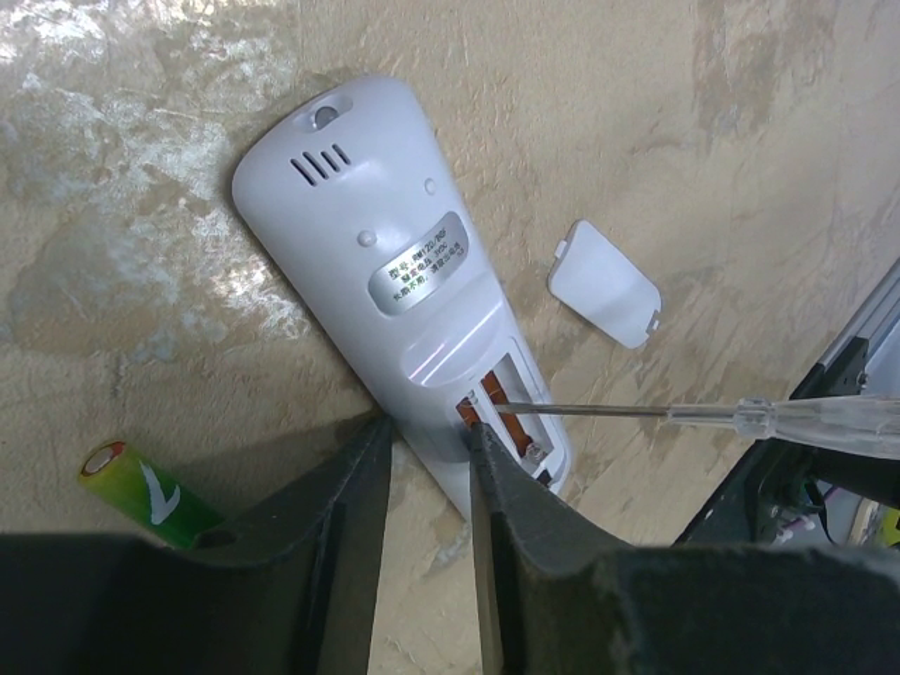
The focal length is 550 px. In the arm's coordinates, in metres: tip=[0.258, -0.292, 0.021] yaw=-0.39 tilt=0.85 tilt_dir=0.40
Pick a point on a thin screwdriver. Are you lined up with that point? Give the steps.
Thin screwdriver: at (858, 425)
Spot straight below the gripper: (428, 432)
Error right in the image ≈ 0.044 m
Error up in the image ≈ 0.019 m
Image right, in the arm's axes = (cos(yaw), sin(yaw)) = (cos(-0.39), sin(-0.39)) = (0.925, -0.380)
Image up, in the arm's axes = (-sin(yaw), cos(yaw)) = (0.380, 0.925)
Move = error right × image right + error up × image up = 0.044 × (0.925, -0.380) + 0.019 × (0.380, 0.925) = (0.048, 0.001) m
Goal = tip + move = (0.258, -0.292) + (0.048, 0.001) = (0.306, -0.291) m
Length of the move = √(0.048² + 0.001²) = 0.048 m
Lined up (within 0.02 m)? 0.048 ≥ 0.02, so no
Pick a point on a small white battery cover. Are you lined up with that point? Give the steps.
Small white battery cover: at (595, 280)
Spot straight below the gripper: (428, 432)
Error right in the image ≈ 0.077 m
Error up in the image ≈ 0.033 m
Image right, in the arm's axes = (cos(yaw), sin(yaw)) = (cos(-0.39), sin(-0.39)) = (0.925, -0.380)
Image up, in the arm's axes = (-sin(yaw), cos(yaw)) = (0.380, 0.925)
Move = error right × image right + error up × image up = 0.077 × (0.925, -0.380) + 0.033 × (0.380, 0.925) = (0.084, 0.001) m
Goal = tip + move = (0.258, -0.292) + (0.084, 0.001) = (0.342, -0.291) m
Length of the move = √(0.084² + 0.001²) = 0.084 m
Lined up (within 0.02 m)? 0.084 ≥ 0.02, so no
